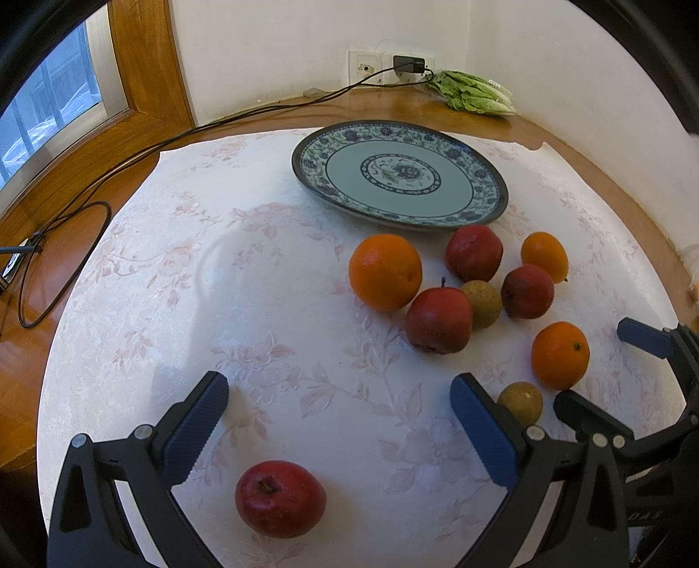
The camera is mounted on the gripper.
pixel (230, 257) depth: 6.0 inches
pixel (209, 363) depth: 4.5 inches
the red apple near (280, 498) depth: 2.6 inches
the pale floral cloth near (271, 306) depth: 5.3 inches
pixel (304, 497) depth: 2.7 inches
